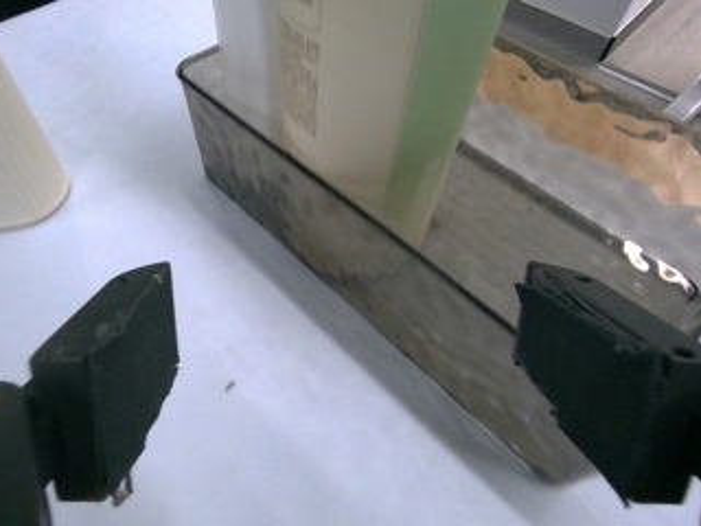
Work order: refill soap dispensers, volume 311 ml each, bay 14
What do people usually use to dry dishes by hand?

A dish towel

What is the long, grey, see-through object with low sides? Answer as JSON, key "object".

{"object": "tray"}

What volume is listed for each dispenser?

311 ml

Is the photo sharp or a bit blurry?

A bit blurry

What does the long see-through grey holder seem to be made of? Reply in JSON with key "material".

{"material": "clear plastic"}

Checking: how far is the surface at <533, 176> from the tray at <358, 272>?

15.3 cm

